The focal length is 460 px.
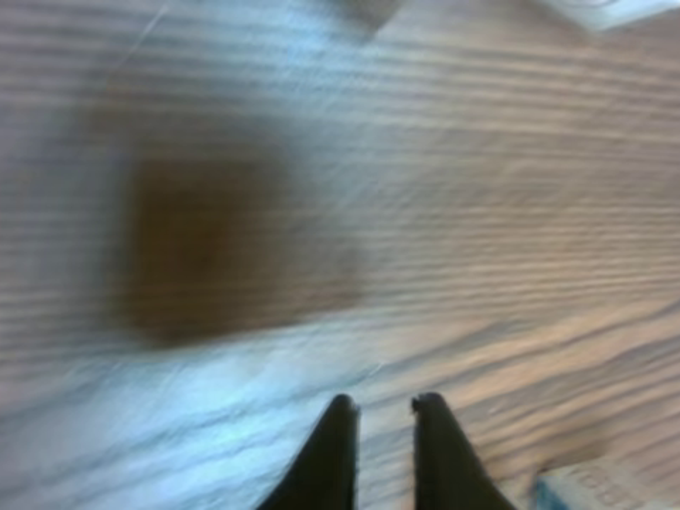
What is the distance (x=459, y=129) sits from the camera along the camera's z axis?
0.381 ft

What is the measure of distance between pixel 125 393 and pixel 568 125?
134mm

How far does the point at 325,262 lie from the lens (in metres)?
0.116

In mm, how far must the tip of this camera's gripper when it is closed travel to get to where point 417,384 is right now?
40

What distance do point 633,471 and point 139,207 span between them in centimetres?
19.0

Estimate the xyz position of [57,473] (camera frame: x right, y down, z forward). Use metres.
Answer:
(-0.066, 0.052, 0.114)

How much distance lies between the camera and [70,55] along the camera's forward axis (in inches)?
3.71

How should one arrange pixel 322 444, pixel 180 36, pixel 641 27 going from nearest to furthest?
pixel 322 444 < pixel 180 36 < pixel 641 27

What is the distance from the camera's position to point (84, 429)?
0.369 feet

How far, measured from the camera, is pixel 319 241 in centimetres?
11.5

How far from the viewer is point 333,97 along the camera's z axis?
10.7 centimetres

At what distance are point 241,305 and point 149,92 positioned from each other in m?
0.051

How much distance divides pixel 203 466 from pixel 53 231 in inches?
2.67

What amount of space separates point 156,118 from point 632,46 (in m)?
0.126

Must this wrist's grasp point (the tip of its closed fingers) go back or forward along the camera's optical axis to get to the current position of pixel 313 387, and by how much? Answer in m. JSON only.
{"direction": "forward", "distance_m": 0.029}

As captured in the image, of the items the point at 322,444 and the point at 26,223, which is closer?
the point at 322,444

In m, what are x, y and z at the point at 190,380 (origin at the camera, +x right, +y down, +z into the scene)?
(-0.036, 0.031, 0.116)

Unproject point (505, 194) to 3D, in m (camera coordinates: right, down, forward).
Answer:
(0.046, -0.017, 0.124)

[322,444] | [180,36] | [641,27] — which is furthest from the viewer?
[641,27]

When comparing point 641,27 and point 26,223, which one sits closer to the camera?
point 26,223

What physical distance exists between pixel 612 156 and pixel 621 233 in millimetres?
25

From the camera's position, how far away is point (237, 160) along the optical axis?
10.6 centimetres

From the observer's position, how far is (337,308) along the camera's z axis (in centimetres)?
12.0

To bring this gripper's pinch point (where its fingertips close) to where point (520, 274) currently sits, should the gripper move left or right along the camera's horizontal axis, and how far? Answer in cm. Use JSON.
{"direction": "right", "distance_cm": 4.6}

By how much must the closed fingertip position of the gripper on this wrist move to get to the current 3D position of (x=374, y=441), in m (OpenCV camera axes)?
(0.003, 0.020, 0.038)

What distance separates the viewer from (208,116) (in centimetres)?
10.2
